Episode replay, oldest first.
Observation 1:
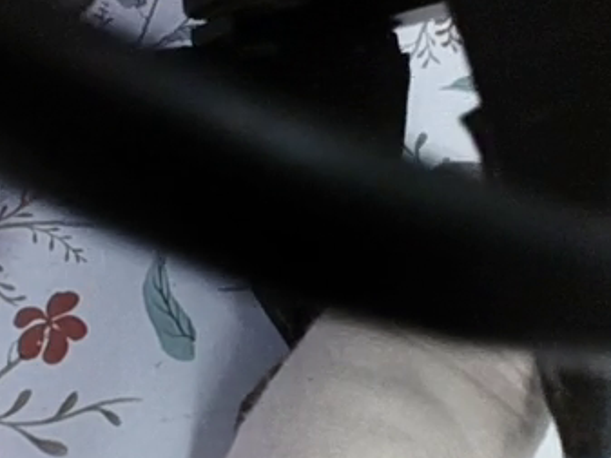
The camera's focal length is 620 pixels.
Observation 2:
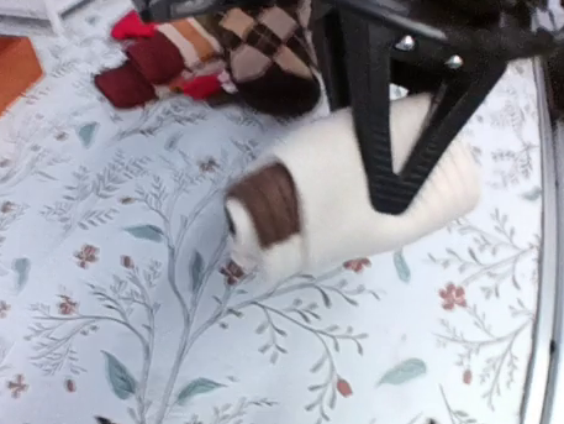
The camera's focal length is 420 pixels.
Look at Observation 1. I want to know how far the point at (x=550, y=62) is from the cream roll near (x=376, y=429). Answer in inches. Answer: 2.2
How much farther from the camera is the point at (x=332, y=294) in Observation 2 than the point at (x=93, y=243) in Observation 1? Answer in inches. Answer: 3.4
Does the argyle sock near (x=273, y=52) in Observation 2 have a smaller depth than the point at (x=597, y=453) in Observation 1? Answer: no
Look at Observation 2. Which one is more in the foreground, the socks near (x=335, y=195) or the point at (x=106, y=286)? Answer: socks near (x=335, y=195)
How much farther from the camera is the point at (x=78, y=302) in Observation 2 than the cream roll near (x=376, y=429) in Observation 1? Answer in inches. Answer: 5.7
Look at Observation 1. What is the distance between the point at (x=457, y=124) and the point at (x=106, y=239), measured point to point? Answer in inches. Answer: 4.4
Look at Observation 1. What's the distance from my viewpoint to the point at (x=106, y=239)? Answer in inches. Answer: 5.9
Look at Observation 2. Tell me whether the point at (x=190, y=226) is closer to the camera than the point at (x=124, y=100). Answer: yes
